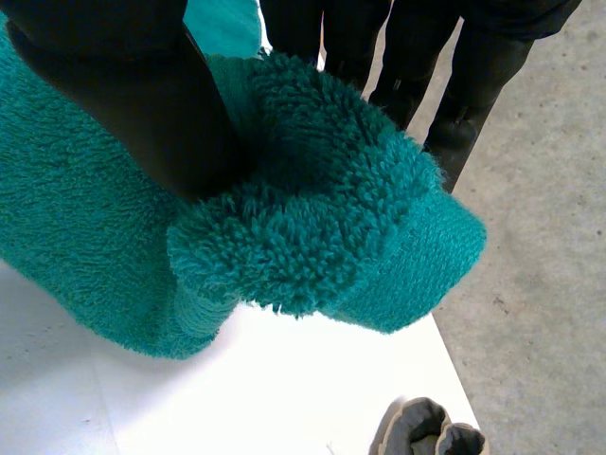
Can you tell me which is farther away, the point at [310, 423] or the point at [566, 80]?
I'd go with the point at [566, 80].
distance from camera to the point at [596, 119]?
I'd say 50.1 cm.
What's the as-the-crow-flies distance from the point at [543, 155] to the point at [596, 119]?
Estimated: 7.4 cm.
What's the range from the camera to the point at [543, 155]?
It's 53.7 cm away.
